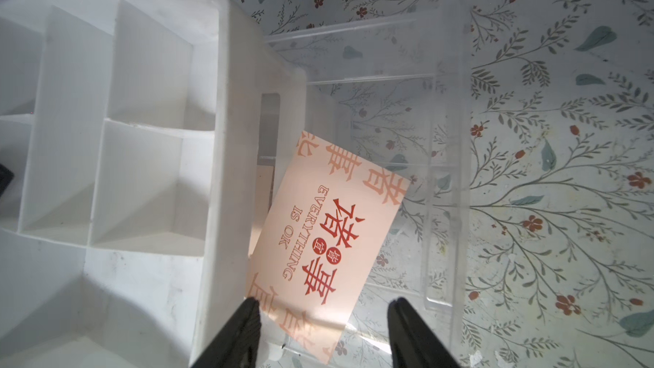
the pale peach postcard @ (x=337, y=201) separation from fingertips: 9.1 centimetres
